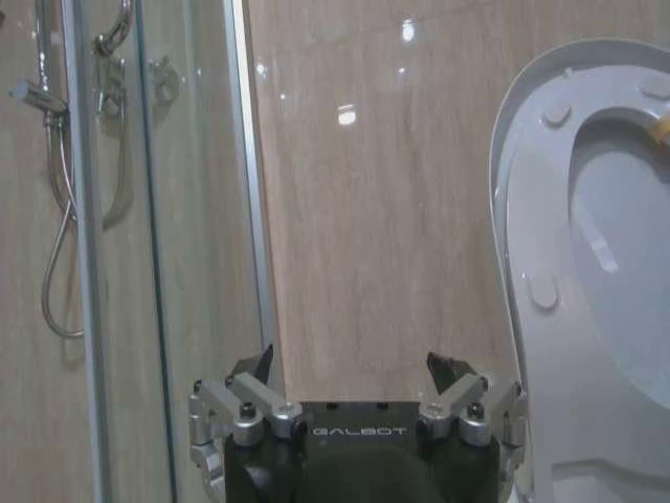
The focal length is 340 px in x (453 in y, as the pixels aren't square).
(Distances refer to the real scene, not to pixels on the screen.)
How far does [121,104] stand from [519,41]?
0.80 m

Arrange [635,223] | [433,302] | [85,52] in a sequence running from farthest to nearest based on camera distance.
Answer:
[433,302], [635,223], [85,52]

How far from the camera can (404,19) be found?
2.658 ft

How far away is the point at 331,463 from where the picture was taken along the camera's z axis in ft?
0.35

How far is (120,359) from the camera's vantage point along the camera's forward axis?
0.37m

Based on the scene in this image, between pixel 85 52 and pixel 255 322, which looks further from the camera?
pixel 255 322

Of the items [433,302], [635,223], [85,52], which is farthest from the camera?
[433,302]

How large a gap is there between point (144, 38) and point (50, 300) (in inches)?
26.82

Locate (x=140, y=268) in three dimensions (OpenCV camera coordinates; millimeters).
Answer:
(-226, 9, 395)

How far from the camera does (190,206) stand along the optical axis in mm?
521

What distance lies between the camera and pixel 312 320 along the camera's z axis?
0.76 m

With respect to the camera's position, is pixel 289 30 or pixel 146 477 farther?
pixel 289 30

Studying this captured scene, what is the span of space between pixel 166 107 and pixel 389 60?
52.6 centimetres

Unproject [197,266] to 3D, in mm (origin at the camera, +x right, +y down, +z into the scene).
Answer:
(-215, 10, 529)

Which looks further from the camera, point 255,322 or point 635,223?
point 255,322

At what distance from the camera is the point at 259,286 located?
0.75m

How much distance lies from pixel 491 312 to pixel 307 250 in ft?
1.35

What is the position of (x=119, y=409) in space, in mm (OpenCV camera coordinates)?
(-229, 120, 361)

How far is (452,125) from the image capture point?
2.534 ft

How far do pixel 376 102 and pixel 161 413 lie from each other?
2.115ft

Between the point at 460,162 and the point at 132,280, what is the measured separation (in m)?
0.66

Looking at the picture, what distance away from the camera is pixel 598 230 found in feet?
1.56

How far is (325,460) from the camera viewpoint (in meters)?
0.11
